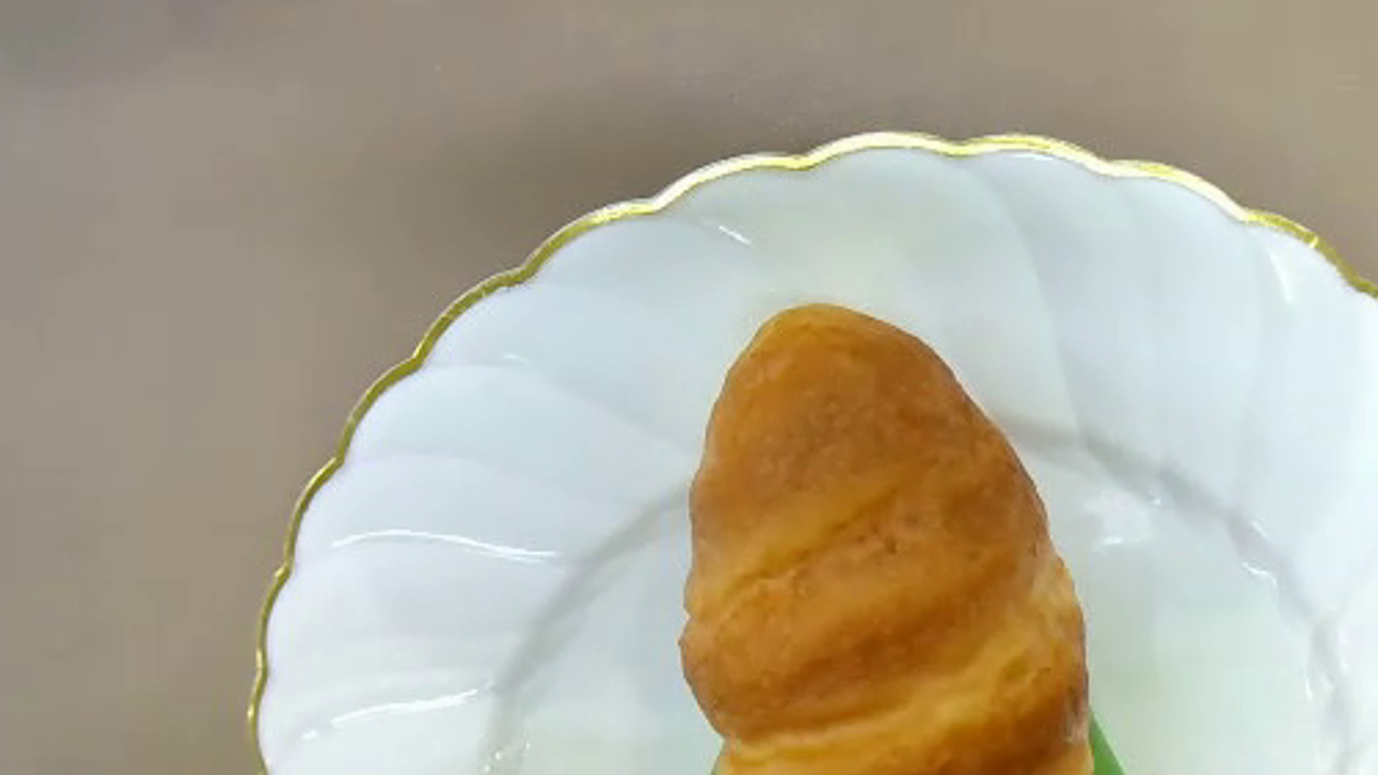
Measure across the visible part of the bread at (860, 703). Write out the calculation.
True span ≈ 4.4 cm
Endpoints: (707, 713), (1084, 689)
Span in pixels = √((1084 - 707)² + (713 - 689)²) = 378 px
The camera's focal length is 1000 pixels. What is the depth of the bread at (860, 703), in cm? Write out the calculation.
Distance from the camera = focal length · true span / span in pixels = 1000 · 4.4 / 378 = 11.6 cm
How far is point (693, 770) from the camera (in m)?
0.151
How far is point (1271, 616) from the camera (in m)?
0.141
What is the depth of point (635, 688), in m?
0.146
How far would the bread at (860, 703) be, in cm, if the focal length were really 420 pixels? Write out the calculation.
Distance from the camera = focal length · true span / span in pixels = 420 · 4.4 / 378 = 4.9 cm
